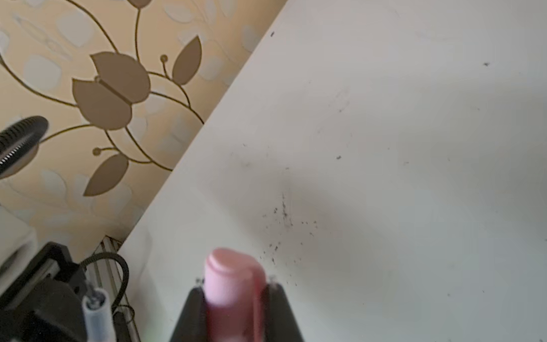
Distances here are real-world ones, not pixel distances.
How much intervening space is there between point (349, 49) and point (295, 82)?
10.3 cm

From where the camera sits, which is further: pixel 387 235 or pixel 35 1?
pixel 35 1

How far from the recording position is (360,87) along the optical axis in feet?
1.60

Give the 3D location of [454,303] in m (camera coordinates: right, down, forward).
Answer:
(0.147, 0.098, 0.320)

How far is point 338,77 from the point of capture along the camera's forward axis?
52.6 centimetres

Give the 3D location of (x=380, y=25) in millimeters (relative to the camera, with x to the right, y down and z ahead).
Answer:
(165, -215, 522)

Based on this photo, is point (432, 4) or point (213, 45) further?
point (213, 45)

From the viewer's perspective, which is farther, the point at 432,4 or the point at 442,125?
the point at 432,4

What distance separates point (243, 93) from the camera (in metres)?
0.68

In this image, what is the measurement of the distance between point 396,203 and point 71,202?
62.7 centimetres

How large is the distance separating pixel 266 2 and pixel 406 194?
601mm

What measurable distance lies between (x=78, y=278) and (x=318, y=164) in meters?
0.32

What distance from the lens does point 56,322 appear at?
0.20 metres

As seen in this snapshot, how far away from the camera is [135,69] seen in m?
0.66

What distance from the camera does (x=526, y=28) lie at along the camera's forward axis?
15.03 inches

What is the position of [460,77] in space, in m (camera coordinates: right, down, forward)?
(0.211, -0.104, 0.403)

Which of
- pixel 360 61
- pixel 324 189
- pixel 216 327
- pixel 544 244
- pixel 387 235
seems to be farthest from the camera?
pixel 360 61

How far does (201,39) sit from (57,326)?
64.6 cm

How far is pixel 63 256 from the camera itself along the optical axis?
0.23m

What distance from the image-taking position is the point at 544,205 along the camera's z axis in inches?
12.24

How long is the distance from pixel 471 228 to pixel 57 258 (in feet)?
1.12

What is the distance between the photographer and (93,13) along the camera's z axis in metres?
0.58

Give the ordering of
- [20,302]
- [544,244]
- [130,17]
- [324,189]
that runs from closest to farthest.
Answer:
[20,302]
[544,244]
[324,189]
[130,17]
